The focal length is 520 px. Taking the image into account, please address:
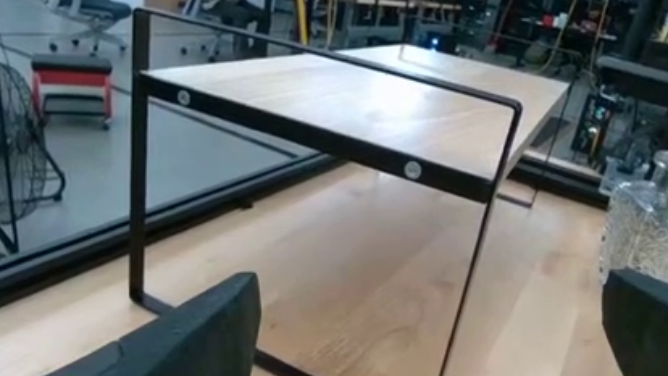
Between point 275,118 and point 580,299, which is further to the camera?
point 580,299

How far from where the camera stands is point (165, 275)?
371mm

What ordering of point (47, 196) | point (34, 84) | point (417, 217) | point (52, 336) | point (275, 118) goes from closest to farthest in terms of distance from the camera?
point (275, 118) → point (52, 336) → point (417, 217) → point (47, 196) → point (34, 84)

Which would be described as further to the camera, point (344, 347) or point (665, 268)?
point (665, 268)

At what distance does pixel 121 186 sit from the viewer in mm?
2150

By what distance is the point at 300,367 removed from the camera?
0.304m

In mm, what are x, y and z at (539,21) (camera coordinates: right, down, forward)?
(1502, -1212, 3691)

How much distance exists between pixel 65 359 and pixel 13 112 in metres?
1.763

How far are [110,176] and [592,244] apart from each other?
6.794 feet

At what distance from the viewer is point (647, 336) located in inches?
3.35

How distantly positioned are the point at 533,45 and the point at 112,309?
12.604 ft

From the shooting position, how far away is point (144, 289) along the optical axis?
0.352 m

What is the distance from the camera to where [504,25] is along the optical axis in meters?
3.789

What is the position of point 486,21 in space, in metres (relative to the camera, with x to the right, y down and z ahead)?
(1.148, -1.246, 3.839)

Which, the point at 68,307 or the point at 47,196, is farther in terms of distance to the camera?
the point at 47,196

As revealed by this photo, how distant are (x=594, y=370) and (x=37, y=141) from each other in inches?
78.23

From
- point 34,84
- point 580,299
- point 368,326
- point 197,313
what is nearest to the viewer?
point 197,313

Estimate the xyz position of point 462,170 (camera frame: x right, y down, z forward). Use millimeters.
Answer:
(54, -7, 216)

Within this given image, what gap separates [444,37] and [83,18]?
2571mm

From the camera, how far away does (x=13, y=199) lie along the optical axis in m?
1.703

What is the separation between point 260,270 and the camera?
39.3cm

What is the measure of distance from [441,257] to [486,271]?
1.59 inches

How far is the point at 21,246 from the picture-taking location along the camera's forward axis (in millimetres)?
1657
